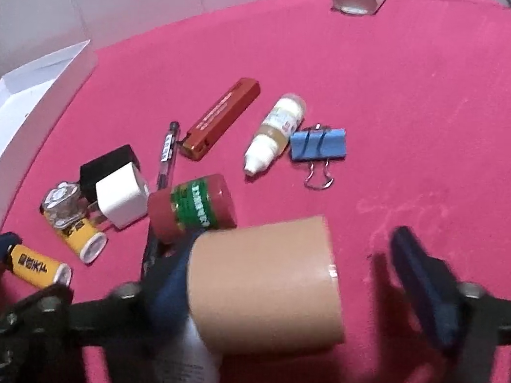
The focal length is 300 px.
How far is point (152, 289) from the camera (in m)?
0.073
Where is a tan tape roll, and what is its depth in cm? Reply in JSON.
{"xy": [267, 287], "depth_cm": 8.4}
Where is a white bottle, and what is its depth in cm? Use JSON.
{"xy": [189, 370], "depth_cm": 7.5}
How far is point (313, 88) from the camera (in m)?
0.230
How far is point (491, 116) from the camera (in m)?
0.186
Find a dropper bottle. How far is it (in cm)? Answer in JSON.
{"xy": [275, 131], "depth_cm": 17.6}
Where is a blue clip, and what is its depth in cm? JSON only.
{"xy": [319, 143], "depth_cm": 17.1}
